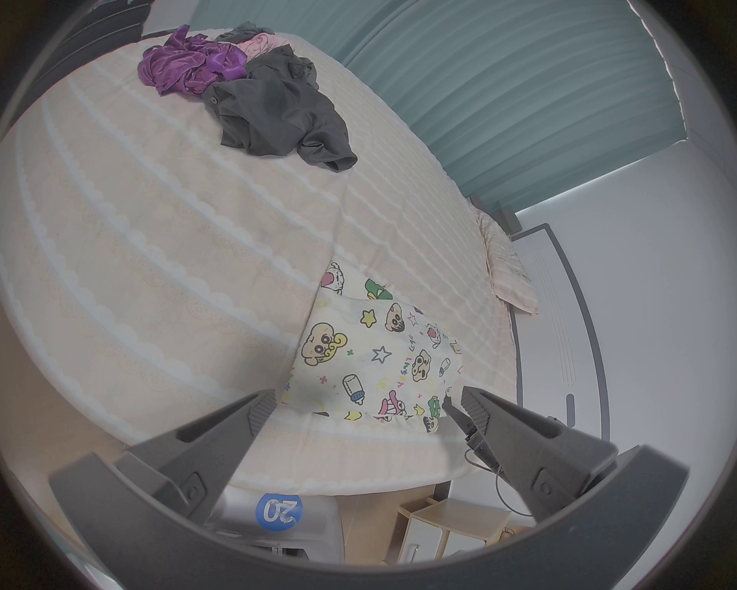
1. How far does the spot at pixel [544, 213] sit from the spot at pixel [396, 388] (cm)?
185.1 cm
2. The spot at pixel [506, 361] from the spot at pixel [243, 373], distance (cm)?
96.1 cm
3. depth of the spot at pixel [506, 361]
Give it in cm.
74.7 cm
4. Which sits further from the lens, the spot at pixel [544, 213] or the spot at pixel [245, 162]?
the spot at pixel [544, 213]
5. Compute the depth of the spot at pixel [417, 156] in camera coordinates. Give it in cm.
78.3 cm
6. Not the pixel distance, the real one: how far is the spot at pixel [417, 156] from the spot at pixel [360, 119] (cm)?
37.2 cm
